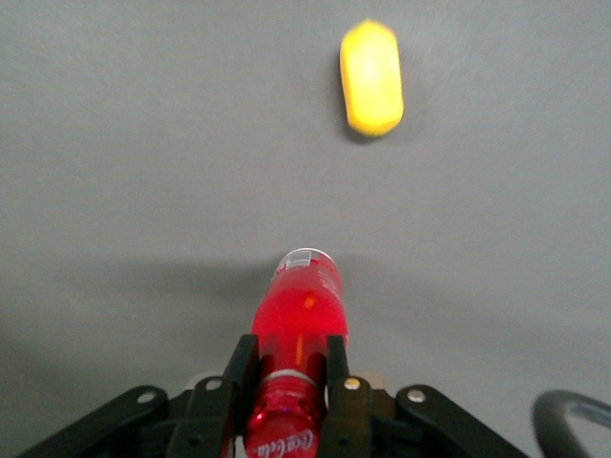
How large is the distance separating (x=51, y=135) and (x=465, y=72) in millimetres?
369

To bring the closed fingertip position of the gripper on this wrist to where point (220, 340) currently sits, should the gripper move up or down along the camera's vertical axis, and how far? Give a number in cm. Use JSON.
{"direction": "down", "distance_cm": 5.8}

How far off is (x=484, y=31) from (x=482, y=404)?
0.357 meters

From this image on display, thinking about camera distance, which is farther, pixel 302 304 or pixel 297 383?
pixel 302 304

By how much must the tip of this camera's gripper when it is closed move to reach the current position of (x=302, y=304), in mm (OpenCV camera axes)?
(6, -16, 25)

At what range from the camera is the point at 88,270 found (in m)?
0.355

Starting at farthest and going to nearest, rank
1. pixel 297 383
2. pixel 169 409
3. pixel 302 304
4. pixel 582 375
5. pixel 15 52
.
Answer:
pixel 582 375
pixel 15 52
pixel 302 304
pixel 297 383
pixel 169 409

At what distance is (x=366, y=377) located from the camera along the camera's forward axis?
0.367m

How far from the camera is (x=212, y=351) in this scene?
1.215ft

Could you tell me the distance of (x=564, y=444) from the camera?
387 millimetres

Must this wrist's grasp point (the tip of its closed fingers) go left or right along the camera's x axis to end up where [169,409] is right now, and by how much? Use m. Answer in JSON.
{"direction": "left", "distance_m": 0.031}

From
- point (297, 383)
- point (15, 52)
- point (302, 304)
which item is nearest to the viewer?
point (297, 383)

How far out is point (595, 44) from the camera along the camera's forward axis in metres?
0.306

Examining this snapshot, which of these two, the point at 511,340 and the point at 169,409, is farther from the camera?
the point at 511,340

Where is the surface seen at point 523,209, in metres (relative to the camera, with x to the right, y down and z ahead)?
(0.196, -0.018, 0.335)

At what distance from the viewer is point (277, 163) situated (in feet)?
1.084

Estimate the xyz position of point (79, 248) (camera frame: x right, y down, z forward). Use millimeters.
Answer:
(-221, 18, 350)

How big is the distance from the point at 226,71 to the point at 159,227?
0.154 meters

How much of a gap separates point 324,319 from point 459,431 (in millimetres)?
92

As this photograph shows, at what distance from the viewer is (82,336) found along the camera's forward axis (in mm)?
369

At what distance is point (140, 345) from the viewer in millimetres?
370

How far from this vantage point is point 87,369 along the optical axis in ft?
1.237

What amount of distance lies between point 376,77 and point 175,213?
0.695ft

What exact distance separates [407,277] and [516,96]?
0.609 feet

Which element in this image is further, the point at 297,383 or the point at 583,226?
the point at 583,226

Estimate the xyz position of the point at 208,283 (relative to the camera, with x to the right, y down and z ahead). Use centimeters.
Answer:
(-9.8, 5.3, 35.5)

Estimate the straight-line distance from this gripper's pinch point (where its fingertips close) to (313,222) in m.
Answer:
0.196
